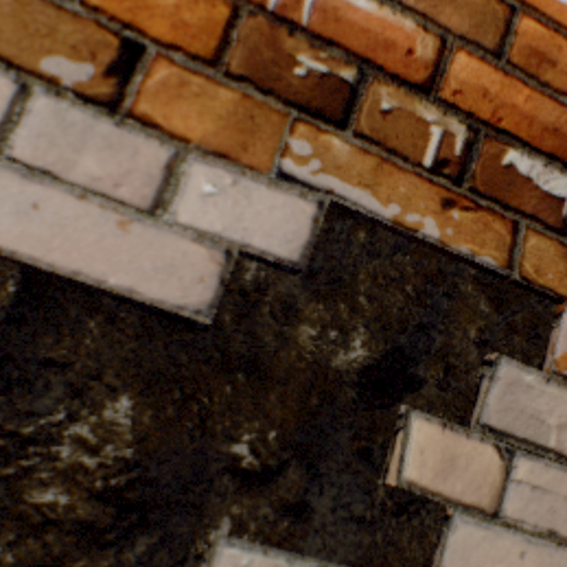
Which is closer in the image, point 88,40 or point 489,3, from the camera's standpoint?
point 88,40

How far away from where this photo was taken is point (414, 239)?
0.81 m

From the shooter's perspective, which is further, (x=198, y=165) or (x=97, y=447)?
(x=198, y=165)

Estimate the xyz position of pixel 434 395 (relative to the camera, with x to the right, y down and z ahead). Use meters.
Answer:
(0.18, 0.13, 0.79)

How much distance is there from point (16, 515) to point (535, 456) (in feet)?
1.83

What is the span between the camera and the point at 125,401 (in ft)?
2.36

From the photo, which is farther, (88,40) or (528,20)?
(528,20)

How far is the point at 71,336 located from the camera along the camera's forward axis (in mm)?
724

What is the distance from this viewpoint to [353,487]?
0.74m

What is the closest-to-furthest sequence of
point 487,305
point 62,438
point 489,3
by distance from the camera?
1. point 62,438
2. point 487,305
3. point 489,3

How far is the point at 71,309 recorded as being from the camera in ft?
2.39

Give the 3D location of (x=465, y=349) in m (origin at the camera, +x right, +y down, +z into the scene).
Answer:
(0.22, 0.08, 0.81)

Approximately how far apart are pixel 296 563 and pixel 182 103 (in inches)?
19.7

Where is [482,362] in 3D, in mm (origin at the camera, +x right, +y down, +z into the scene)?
(241, 95, 804)

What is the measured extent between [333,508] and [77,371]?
293mm

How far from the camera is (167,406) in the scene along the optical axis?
2.38 feet

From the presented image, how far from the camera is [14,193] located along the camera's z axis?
2.39 feet

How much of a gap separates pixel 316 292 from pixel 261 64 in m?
0.27

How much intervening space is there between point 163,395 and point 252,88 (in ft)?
1.16

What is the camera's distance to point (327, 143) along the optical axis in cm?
82

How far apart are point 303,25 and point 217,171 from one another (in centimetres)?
21

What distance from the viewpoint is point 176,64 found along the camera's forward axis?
2.66 ft

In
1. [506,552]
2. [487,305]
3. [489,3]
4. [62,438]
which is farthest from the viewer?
[489,3]
